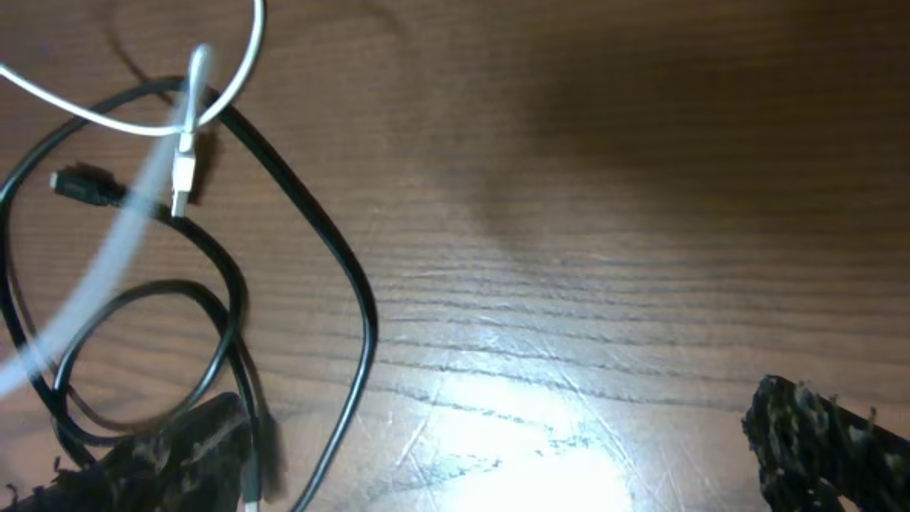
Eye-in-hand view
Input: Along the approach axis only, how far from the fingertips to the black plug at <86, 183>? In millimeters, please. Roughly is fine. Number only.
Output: 124
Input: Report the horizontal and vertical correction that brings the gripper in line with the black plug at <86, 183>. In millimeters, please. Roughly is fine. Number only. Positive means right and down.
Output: -165, -14
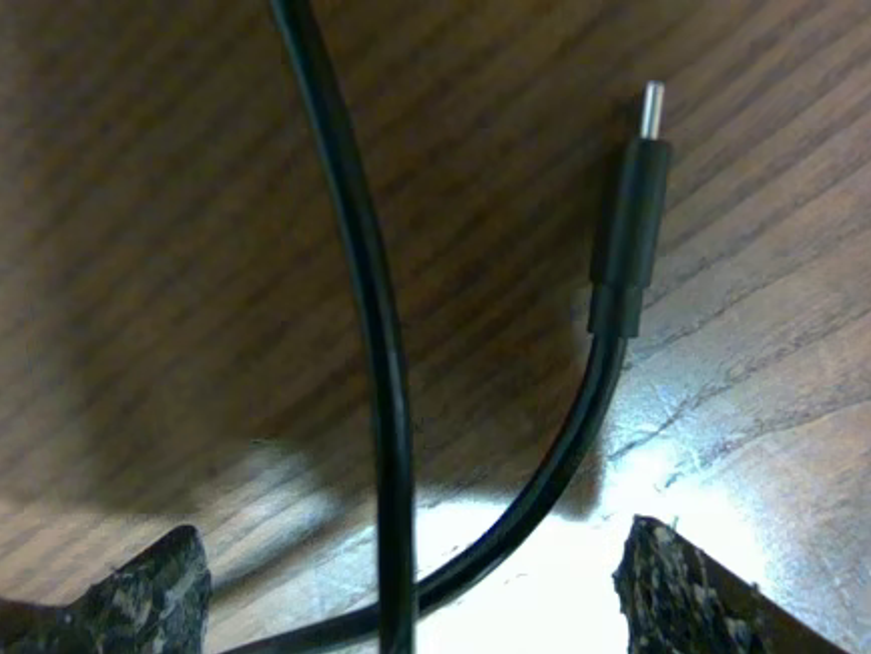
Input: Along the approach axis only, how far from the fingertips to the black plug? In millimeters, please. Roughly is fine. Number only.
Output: 16
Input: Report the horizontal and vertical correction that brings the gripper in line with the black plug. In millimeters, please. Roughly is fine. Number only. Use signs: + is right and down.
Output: 31, -54
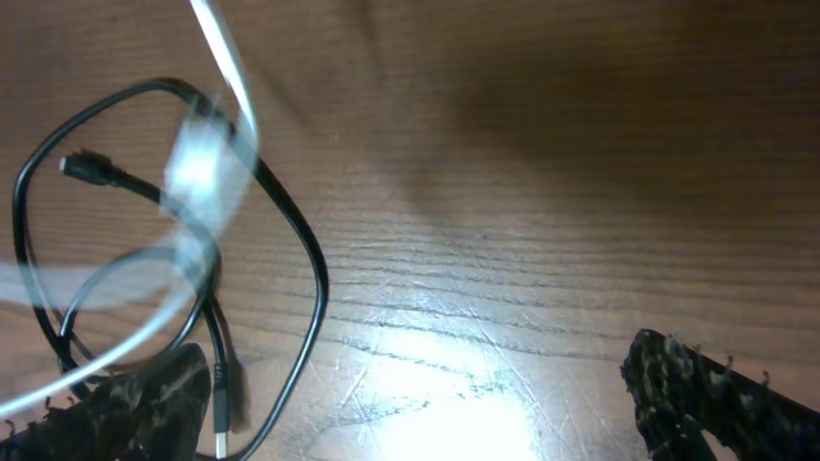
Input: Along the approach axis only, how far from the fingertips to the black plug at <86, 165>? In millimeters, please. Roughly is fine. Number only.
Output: 129
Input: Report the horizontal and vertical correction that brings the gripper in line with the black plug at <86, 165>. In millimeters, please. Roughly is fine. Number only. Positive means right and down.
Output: -162, -14
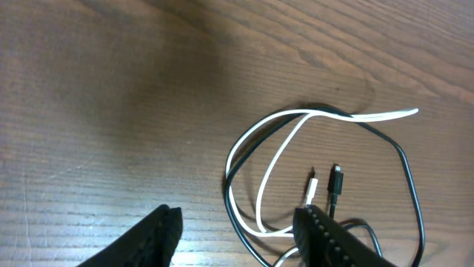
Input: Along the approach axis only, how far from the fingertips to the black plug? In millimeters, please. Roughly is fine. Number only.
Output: 117
